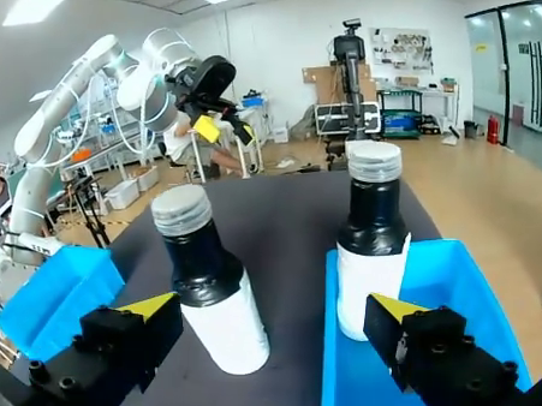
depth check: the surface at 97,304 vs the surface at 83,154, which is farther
the surface at 83,154
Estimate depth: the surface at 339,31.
about 3.29 metres
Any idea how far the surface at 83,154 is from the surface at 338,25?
about 4.05 metres
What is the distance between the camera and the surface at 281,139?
about 3.98 metres
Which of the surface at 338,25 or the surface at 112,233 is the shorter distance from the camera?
the surface at 112,233
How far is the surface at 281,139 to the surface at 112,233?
about 2.84 metres
